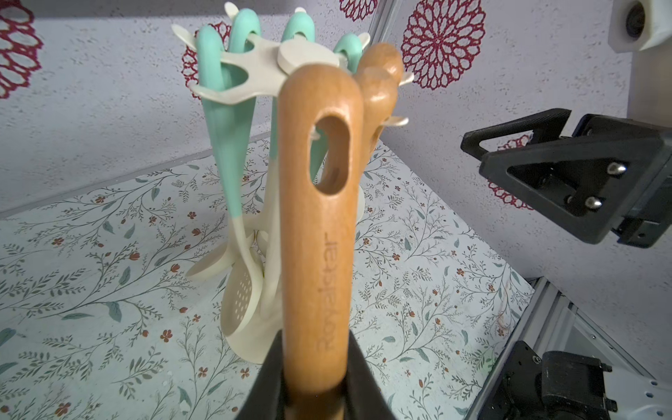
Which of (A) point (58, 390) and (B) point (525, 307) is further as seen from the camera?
(B) point (525, 307)

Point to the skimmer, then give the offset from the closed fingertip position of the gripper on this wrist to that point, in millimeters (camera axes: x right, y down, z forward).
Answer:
[319,218], offset (0, -48, -45)

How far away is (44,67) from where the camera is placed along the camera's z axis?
0.347 metres

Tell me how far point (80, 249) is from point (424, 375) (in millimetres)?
643

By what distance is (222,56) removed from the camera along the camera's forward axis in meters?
0.104

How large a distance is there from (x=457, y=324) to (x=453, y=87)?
53.0 cm

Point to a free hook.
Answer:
(398, 121)

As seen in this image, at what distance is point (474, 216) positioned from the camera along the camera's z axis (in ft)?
2.264

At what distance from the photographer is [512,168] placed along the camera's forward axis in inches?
6.93

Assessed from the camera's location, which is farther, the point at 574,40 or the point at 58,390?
the point at 574,40

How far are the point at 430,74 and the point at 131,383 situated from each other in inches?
33.69

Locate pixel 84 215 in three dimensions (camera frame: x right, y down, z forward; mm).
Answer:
(-445, 13, 444)

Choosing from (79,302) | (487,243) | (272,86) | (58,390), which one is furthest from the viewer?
(487,243)

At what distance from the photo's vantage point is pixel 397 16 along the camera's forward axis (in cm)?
63.6

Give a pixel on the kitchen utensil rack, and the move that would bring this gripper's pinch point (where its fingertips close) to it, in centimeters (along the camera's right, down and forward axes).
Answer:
(261, 69), offset (-2.6, -10.8, 0.9)

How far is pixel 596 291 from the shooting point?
0.539 meters

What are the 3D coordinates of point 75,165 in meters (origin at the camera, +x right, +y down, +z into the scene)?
(-0.479, -0.078, 0.461)

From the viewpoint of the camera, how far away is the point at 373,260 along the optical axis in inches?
20.43

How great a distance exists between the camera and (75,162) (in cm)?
45.7

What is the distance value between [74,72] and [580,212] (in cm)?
63.6
